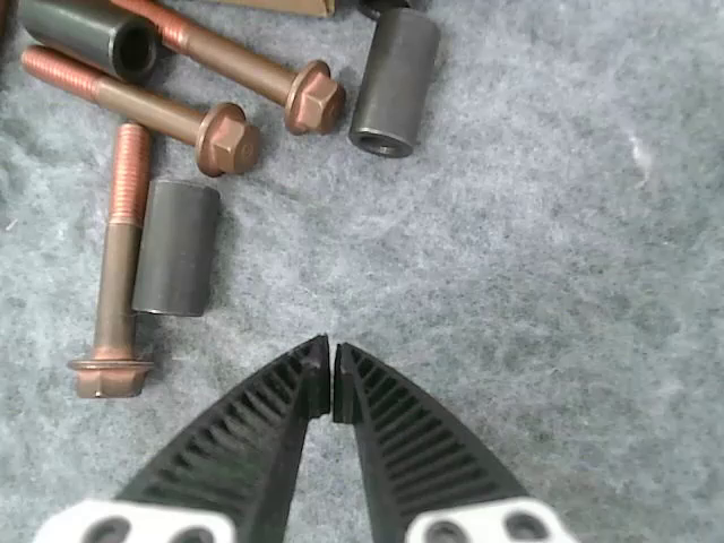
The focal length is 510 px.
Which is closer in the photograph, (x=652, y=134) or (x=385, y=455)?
(x=385, y=455)

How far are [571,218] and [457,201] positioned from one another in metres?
0.032

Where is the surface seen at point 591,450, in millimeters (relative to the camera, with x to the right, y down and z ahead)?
(63, 50, 140)

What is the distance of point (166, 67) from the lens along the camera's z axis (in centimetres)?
16.4

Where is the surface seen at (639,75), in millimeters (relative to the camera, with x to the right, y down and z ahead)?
(81, -55, 148)

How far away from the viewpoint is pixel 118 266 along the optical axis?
14.4 centimetres

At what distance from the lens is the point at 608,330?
14.3 centimetres

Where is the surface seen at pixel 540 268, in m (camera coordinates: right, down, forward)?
(0.052, 0.000, 0.146)

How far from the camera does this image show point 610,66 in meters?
0.149

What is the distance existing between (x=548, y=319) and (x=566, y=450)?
36 mm

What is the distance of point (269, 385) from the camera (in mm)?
111

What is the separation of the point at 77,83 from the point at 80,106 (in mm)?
12

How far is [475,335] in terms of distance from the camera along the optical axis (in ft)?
0.478

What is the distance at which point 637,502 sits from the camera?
0.137m

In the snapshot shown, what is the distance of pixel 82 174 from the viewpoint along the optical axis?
0.165 m

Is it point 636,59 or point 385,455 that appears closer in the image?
point 385,455

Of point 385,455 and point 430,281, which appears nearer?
point 385,455

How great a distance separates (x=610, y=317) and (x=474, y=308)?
37 mm

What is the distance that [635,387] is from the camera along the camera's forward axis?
14.0 centimetres

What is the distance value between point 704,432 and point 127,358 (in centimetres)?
15.8

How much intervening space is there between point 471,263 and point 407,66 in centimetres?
5.7
